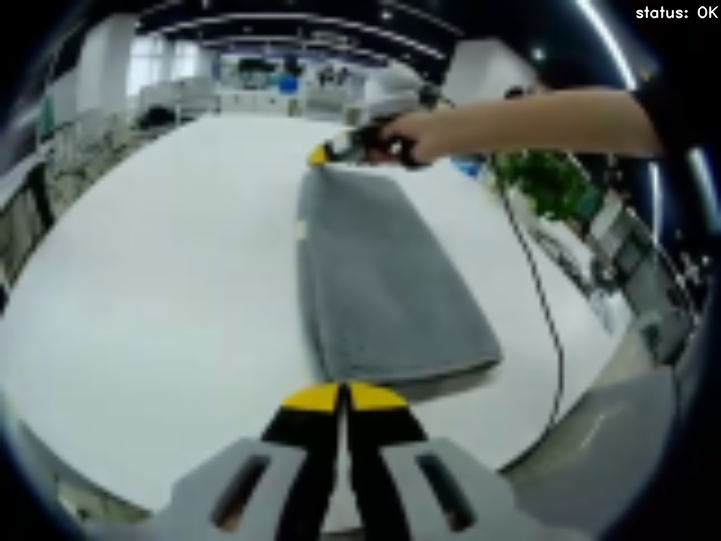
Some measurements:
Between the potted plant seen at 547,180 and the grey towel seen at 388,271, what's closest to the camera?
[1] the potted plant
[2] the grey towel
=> 2
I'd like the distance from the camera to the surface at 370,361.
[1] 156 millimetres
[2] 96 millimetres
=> 1
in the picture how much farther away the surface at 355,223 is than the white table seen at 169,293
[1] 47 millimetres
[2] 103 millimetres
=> 2
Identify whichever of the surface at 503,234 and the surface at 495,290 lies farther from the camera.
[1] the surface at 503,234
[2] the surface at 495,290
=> 1
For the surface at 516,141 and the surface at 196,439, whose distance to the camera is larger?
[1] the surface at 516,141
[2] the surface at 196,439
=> 1
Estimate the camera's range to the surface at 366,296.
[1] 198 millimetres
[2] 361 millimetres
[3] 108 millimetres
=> 1
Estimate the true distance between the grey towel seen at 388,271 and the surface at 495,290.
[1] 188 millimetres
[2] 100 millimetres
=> 1
